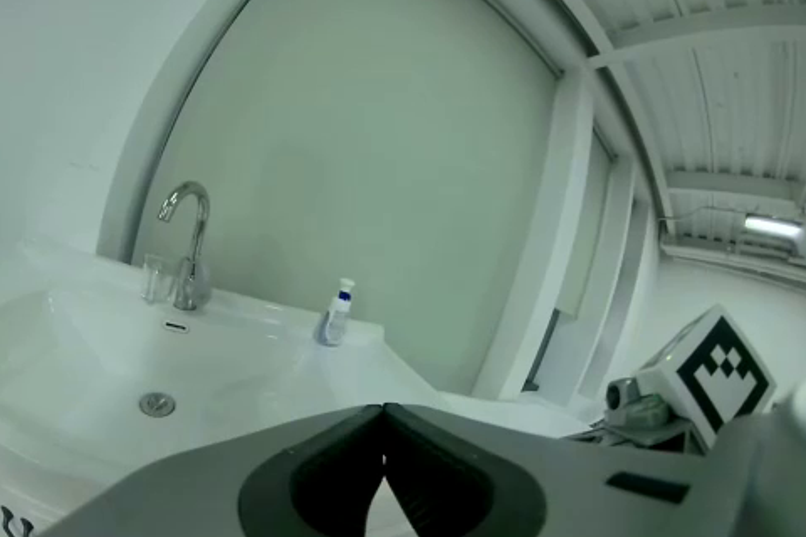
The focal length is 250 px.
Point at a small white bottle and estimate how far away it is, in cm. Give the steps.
Pixel: (334, 321)
Endpoints: (326, 344), (348, 278)
Apparent span = √((348 − 326)² + (344 − 278)²) = 70 px
True span ≈ 16.3 cm
Depth = focal length × true span / apparent span = 250 × 16.3 / 70 = 58.2 cm
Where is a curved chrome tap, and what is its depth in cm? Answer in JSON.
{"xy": [188, 294], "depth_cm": 45.3}
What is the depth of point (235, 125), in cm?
58.0
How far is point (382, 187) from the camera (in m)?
0.812
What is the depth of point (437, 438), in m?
0.071
